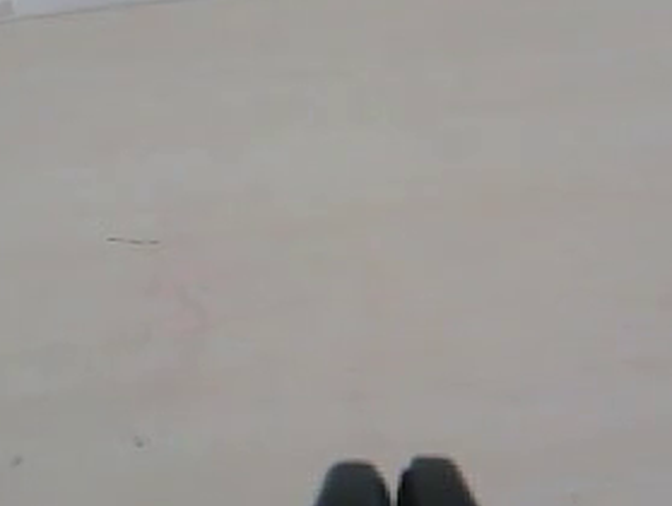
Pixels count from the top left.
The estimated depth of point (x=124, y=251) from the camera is 477 mm.
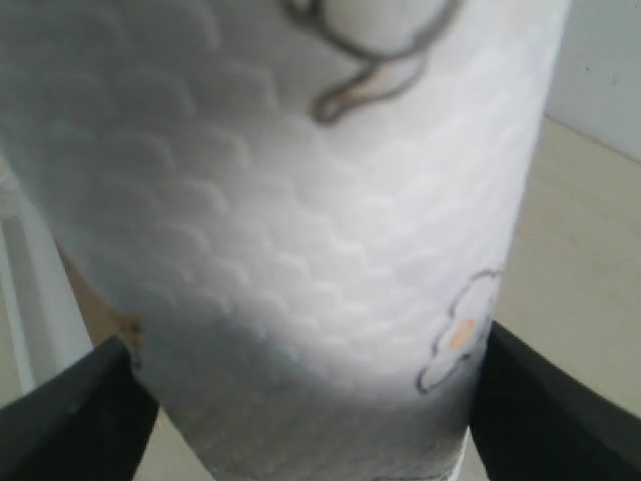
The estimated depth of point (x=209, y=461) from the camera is 90 mm.
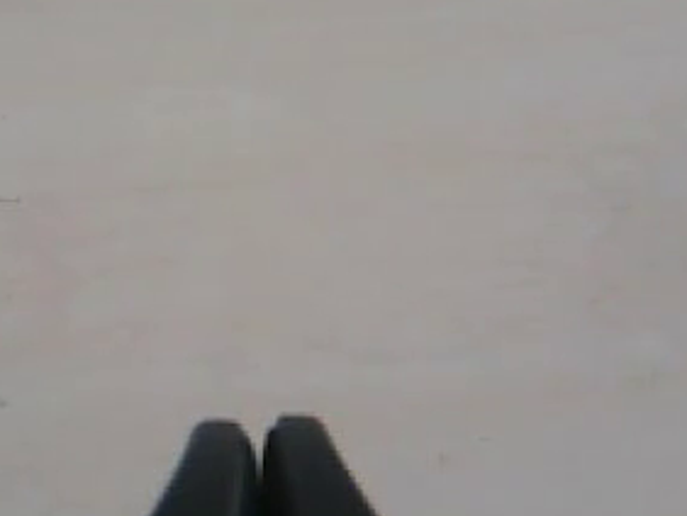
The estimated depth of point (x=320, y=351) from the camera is 386 mm.
